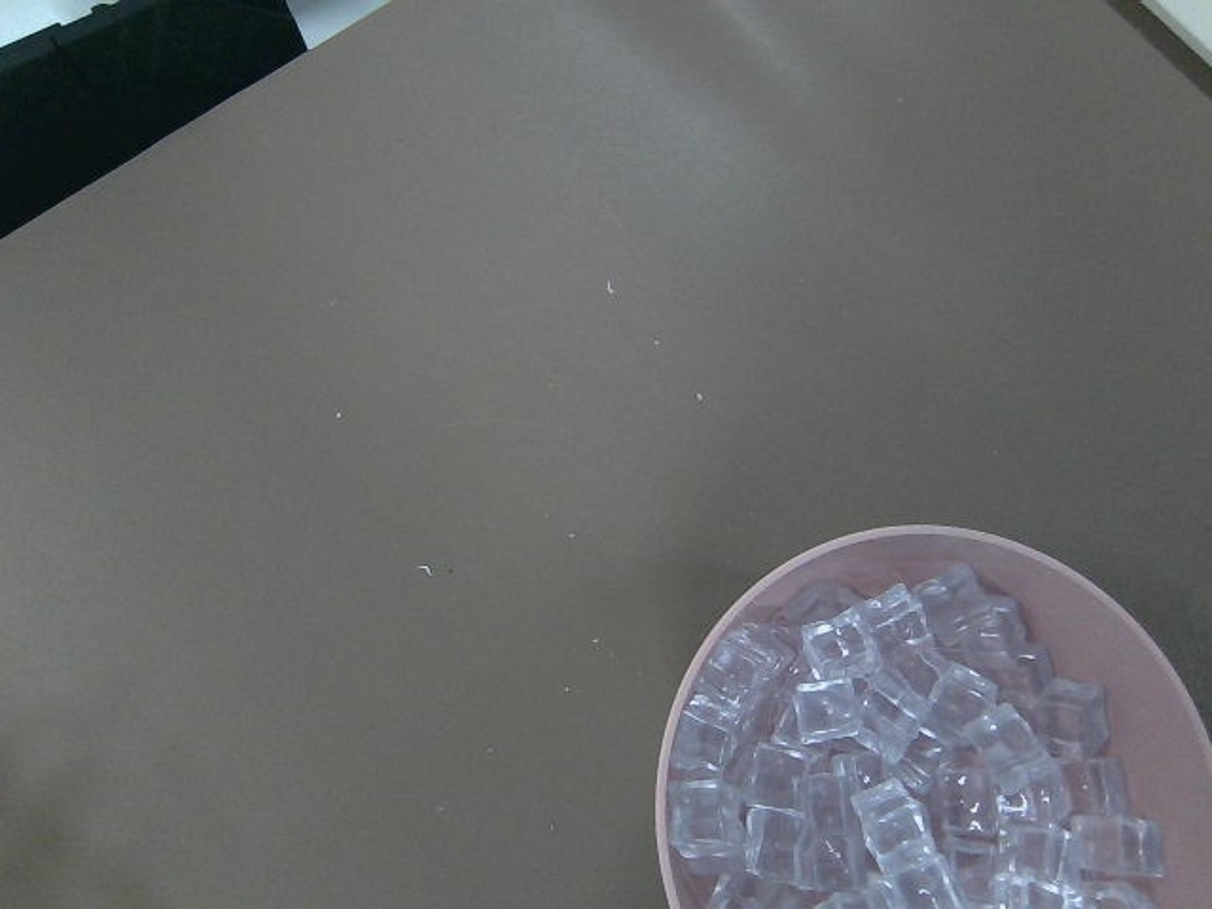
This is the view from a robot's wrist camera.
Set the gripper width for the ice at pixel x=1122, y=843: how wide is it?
Roughly 20mm

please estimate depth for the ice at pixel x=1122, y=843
Roughly 333mm

